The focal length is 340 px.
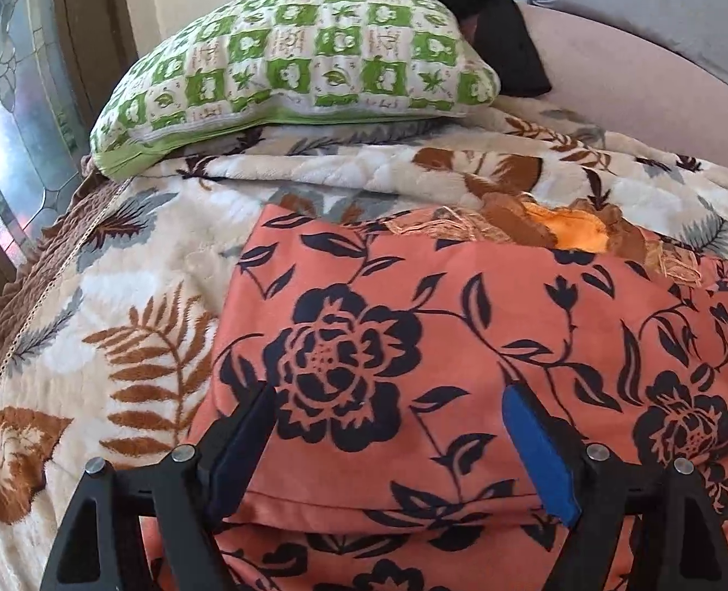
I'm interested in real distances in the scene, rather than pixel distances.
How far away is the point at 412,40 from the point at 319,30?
9.3 cm

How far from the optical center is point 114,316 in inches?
8.27

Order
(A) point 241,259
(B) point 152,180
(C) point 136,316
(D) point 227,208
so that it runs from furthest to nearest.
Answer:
(B) point 152,180 > (D) point 227,208 > (C) point 136,316 > (A) point 241,259

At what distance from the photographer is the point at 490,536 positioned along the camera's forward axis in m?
0.103

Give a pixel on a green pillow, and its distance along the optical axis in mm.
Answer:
[301,62], 263 mm

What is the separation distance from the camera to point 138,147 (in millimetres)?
302

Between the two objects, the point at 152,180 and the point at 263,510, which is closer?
the point at 263,510

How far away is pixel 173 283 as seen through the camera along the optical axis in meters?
0.214

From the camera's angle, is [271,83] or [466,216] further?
[271,83]

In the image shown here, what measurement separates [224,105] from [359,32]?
0.512ft

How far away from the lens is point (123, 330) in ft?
0.654

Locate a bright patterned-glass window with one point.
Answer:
(1, 138)

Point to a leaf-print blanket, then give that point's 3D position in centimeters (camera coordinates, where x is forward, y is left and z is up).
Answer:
(132, 302), at (21.8, 18.3, -0.5)

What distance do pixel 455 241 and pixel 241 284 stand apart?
12.4 centimetres

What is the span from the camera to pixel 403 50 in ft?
0.850

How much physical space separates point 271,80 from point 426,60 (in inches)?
6.08

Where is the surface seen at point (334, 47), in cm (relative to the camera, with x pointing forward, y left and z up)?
(25.9, 3.3, 24.0)

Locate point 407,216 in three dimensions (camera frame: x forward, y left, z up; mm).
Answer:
(225, -30, 55)

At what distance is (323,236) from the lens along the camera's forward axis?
7.60 inches

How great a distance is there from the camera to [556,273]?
15.9 centimetres
